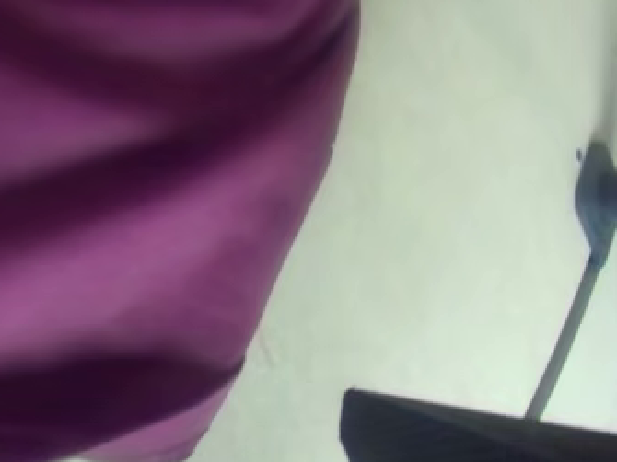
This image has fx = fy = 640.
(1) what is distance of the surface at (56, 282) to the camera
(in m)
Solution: Seen from the camera, the surface at (56, 282) lies at a depth of 0.115 m.
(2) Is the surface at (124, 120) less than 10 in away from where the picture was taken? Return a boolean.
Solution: true
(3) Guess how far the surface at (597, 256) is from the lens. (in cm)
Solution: The camera sees the surface at (597, 256) at a depth of 31.0 cm.
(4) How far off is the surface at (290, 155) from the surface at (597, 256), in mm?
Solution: The estimated distance from the surface at (290, 155) to the surface at (597, 256) is 228 mm.
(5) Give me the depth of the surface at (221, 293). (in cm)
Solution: Along the camera's viewing axis, the surface at (221, 293) is 14.3 cm out.
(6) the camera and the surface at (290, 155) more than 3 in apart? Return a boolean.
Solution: true
